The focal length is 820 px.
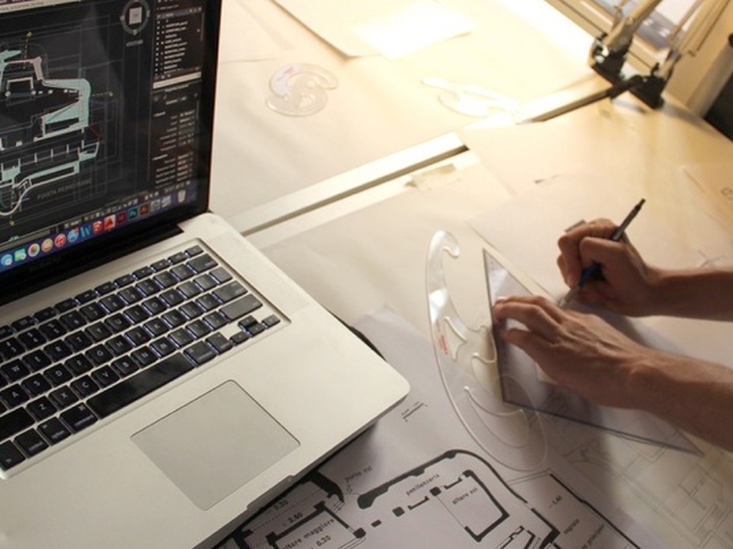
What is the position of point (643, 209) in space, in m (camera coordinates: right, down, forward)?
(0.40, -0.09, 1.15)

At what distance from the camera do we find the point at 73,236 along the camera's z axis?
2.25ft

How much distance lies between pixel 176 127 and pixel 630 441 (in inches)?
20.7

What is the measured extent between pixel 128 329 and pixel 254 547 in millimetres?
196

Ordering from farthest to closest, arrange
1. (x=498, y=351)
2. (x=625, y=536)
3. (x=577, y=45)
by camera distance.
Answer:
(x=577, y=45), (x=498, y=351), (x=625, y=536)

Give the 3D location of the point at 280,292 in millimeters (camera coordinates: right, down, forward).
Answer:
(-76, 16, 749)

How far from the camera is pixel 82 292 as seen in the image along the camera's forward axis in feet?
2.21

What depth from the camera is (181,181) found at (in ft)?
2.45

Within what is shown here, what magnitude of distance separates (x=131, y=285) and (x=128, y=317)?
0.11 feet

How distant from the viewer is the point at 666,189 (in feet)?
3.95

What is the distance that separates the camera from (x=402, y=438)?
73 cm

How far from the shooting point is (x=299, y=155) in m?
1.03

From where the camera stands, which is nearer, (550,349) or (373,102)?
(550,349)

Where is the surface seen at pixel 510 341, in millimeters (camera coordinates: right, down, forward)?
(149, 69, 840)

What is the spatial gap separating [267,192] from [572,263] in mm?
368

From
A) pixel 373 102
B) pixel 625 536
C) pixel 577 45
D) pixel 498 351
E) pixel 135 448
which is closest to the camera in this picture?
pixel 135 448

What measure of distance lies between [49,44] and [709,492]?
2.30 ft

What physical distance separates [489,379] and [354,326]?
5.7 inches

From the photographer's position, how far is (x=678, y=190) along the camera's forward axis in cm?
121

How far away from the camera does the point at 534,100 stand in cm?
128

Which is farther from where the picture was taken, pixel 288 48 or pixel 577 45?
pixel 577 45

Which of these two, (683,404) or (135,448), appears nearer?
(135,448)

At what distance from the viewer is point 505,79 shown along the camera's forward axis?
1.29 metres
